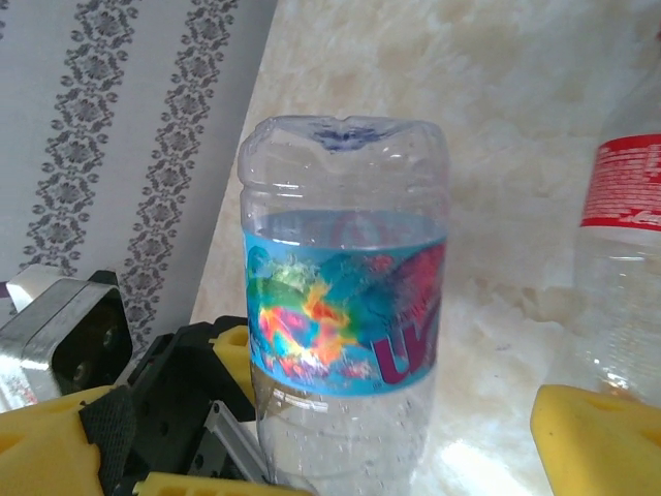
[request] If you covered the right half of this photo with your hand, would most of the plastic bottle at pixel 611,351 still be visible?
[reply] no
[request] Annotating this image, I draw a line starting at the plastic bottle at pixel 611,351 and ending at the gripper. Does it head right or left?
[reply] left
